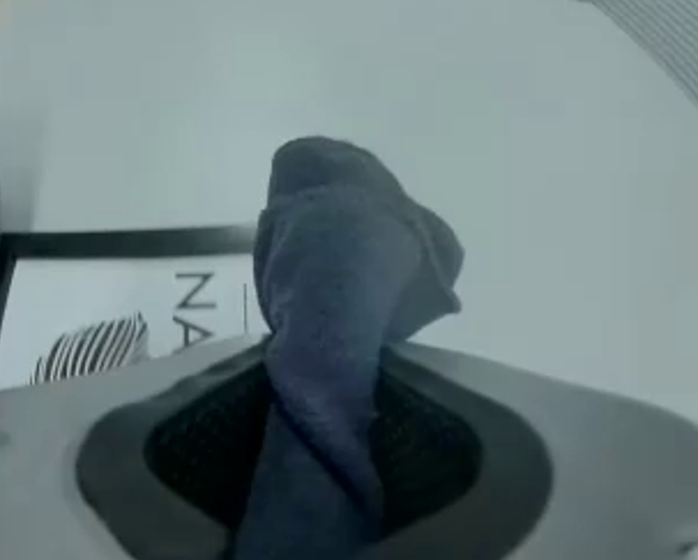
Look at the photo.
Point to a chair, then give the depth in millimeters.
Not in the image.
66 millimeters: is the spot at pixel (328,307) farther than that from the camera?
Yes.
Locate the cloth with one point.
(339,273)
